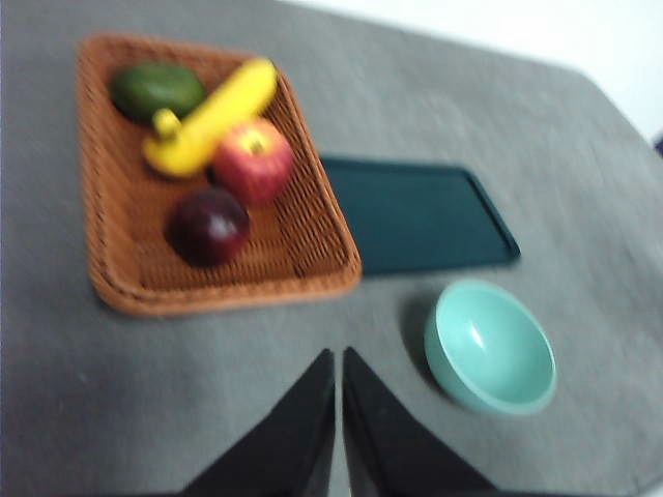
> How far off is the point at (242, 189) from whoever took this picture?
39.8 centimeters.
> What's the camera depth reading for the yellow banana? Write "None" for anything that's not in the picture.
42.5 centimeters.
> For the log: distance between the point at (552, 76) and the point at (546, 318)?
67.5 centimeters.
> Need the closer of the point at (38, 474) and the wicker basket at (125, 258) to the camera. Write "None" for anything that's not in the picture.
The point at (38, 474).
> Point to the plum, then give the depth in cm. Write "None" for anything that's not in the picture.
(210, 225), 34.6 centimeters
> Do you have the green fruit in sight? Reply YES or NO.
YES.
